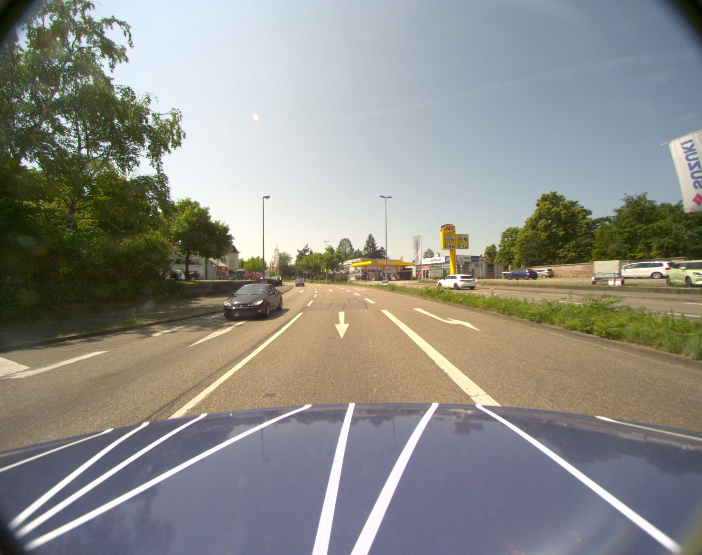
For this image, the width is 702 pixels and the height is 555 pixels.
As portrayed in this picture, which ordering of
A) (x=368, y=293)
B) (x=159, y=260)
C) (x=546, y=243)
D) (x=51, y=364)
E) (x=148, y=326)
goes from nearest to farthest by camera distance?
(x=51, y=364) → (x=148, y=326) → (x=159, y=260) → (x=368, y=293) → (x=546, y=243)

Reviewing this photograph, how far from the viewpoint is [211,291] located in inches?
869

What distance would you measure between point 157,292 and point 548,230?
216 feet

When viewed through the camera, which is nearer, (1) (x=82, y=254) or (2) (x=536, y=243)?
(1) (x=82, y=254)

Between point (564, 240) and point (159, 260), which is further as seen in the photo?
point (564, 240)

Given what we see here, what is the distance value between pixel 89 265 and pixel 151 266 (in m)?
2.93

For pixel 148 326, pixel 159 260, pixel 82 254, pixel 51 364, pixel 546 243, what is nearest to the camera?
pixel 51 364

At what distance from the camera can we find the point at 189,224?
21434 mm

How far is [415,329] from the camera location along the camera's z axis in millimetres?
7614

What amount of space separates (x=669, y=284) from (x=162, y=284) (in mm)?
29828

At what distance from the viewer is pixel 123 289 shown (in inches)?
517

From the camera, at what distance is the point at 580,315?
6466 mm

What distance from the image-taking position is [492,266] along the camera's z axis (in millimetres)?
66282

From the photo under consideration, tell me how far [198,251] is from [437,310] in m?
25.7

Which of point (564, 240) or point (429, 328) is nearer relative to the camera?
point (429, 328)

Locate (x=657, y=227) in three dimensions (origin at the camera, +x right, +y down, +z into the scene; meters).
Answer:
(38.07, -6.61, 30.78)

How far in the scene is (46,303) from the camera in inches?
381

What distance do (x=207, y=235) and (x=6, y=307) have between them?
16832 millimetres

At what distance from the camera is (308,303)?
16020 millimetres

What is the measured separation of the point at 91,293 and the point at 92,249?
201 centimetres

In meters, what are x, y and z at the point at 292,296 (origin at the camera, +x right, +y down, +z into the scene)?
(-5.24, 1.47, 21.75)

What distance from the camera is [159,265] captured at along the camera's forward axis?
51.9 ft

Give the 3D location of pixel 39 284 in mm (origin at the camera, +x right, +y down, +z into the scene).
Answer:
(-12834, 157, 10128)
